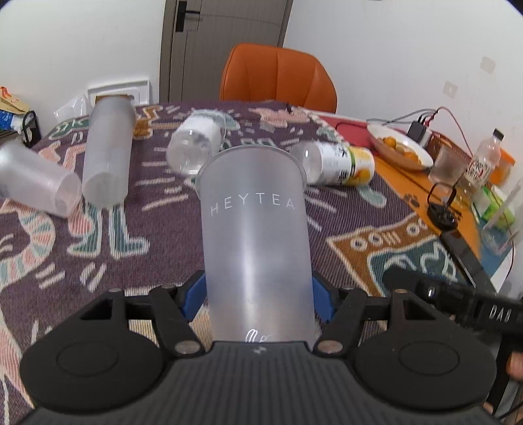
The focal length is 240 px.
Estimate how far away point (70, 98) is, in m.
1.15
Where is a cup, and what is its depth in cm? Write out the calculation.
Location: (253, 235)
Edges: (203, 251), (309, 243)
Size in pixels = √((309 − 203)² + (251 − 243)²) = 106 px
Actual size ≈ 5.9 cm
Distance = focal length × actual size / size in pixels = 240 × 5.9 / 106 = 13.4 cm
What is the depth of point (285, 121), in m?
0.51
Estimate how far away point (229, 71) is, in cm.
67.8
